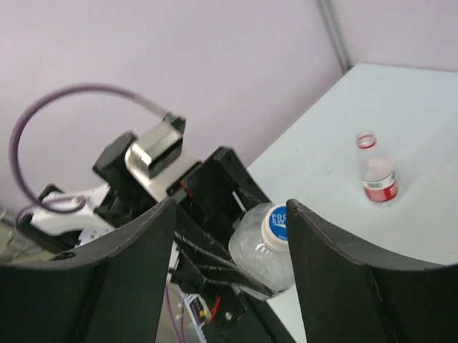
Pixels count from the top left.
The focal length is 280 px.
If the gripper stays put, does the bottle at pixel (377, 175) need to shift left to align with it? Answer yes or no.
yes
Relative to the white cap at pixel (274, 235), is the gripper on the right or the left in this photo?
left
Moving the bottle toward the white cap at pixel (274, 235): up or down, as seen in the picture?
down
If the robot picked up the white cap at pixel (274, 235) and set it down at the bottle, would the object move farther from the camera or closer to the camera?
farther
